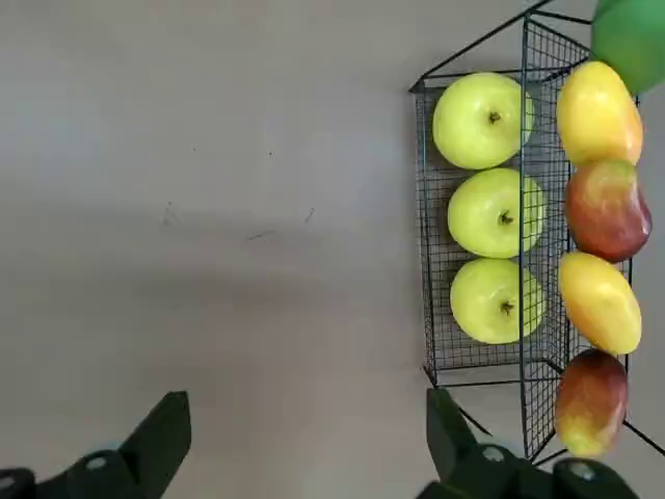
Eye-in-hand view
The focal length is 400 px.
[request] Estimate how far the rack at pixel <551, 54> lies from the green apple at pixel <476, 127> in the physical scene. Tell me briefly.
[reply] Around 187 millimeters.
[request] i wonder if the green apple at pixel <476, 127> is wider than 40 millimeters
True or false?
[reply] true
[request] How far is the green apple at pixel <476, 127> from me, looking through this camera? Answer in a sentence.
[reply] That's 443 millimeters.
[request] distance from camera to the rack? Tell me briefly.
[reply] Estimated at 517 millimeters.
